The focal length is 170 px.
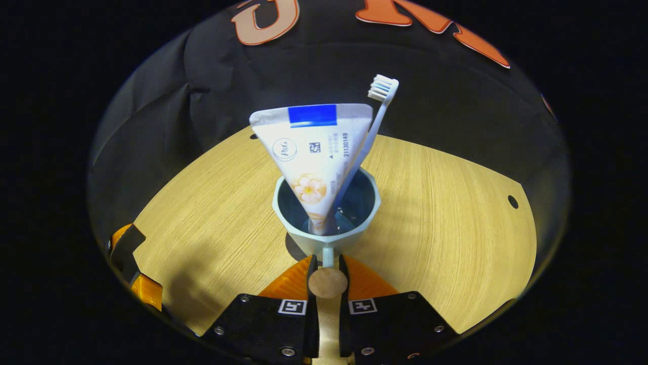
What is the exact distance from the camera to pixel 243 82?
432 millimetres

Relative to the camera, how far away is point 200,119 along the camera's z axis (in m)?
0.482

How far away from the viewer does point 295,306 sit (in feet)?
0.213

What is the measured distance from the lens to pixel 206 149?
0.601 m

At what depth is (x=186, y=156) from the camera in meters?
0.576

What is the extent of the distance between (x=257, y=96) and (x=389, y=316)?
738 millimetres

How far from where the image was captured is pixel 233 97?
0.472m

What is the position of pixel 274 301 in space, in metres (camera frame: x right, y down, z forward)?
(-0.024, 0.060, 0.067)

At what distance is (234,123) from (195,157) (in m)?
0.274

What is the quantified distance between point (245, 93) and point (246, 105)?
0.064 meters

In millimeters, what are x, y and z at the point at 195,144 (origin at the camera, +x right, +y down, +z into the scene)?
(-566, -277, 554)

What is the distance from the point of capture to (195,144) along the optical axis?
0.555m

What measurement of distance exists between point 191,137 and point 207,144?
9.7 cm

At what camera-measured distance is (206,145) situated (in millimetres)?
587

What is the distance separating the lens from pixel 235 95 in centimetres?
46.6

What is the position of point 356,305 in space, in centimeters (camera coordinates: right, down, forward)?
(1.7, 6.0, 6.5)
